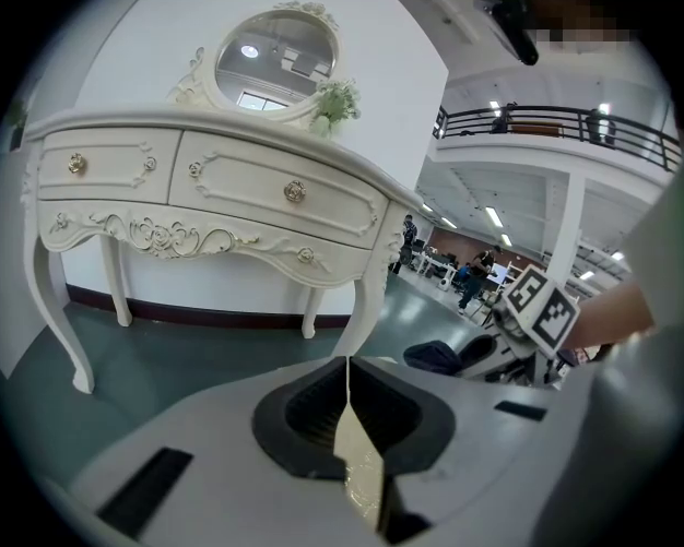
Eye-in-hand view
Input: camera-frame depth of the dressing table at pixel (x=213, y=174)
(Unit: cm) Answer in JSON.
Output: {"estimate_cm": 19.2}
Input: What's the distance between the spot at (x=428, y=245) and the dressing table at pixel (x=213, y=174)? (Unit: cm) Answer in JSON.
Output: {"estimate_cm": 662.6}
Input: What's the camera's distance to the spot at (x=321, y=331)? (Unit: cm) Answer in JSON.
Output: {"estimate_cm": 97.7}
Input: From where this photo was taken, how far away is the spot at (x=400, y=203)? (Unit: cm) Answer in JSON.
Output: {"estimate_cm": 34.8}
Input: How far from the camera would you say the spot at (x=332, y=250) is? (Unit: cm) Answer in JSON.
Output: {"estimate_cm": 30.8}
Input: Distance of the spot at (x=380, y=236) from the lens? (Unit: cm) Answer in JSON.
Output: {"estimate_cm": 37.4}
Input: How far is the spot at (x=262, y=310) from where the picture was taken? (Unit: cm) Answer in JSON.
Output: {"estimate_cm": 79.2}
